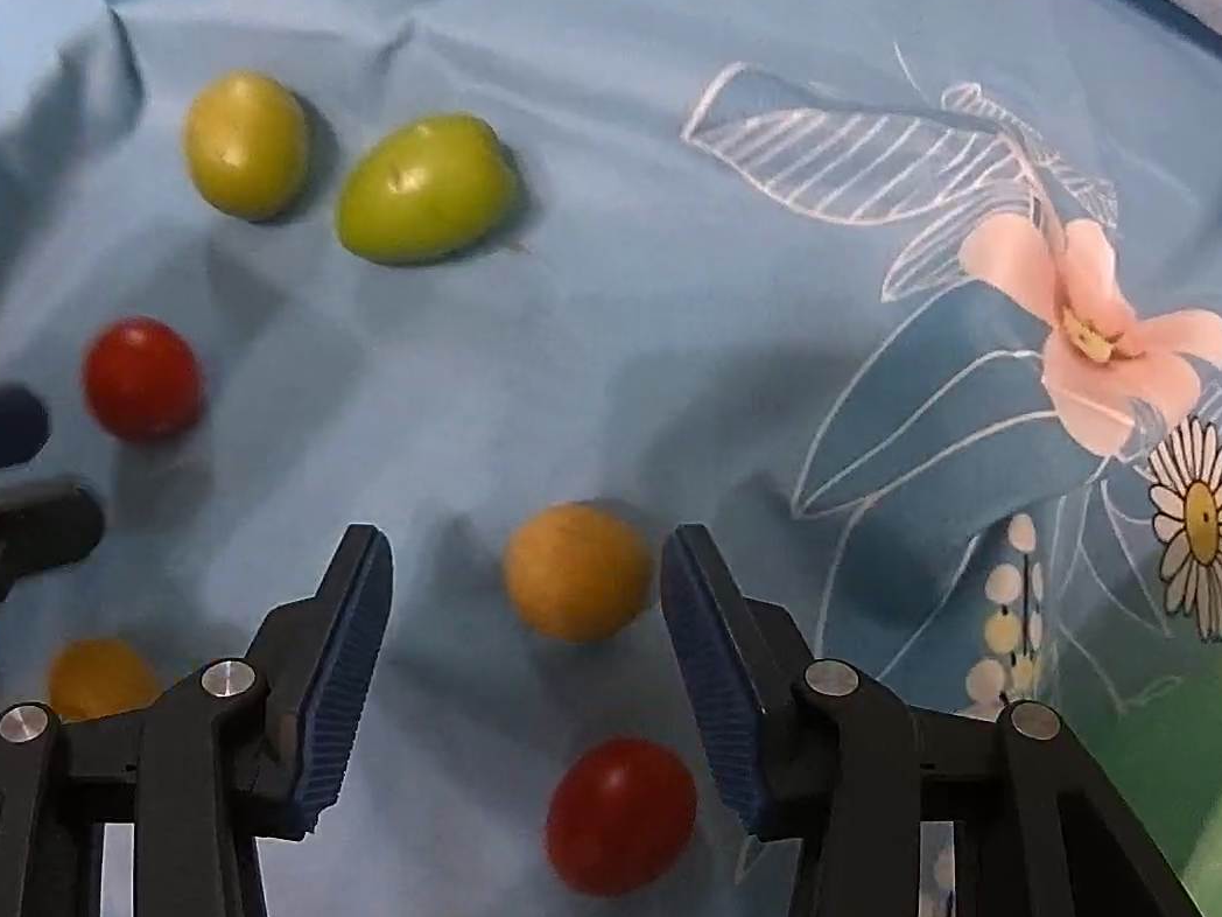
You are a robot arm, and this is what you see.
### If a waterline drawn on the image rose steadily from its bottom edge, which of the green fruit @ x=434, y=186 or the red tomato @ x=622, y=812 would it reach last? Format: JSON
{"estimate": "the green fruit"}

### Suppose each object is pasted where the other one was. Is the green fruit @ x=434, y=186 now to the left or right of the red tomato @ x=622, y=812? Format: JSON
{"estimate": "right"}

### With equal real widths, which would appear wider in the image: the green fruit @ x=434, y=186 or the red tomato @ x=622, y=812? Format: JSON
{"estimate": "the red tomato"}

### From the camera's viewpoint, should the green fruit @ x=434, y=186 be moved left or right to close the sideways gap to the red tomato @ x=622, y=812? Format: JSON
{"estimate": "right"}

### Would turning the camera right reduce the error in centring the blue floral cloth @ x=1037, y=343? Format: JSON
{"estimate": "yes"}

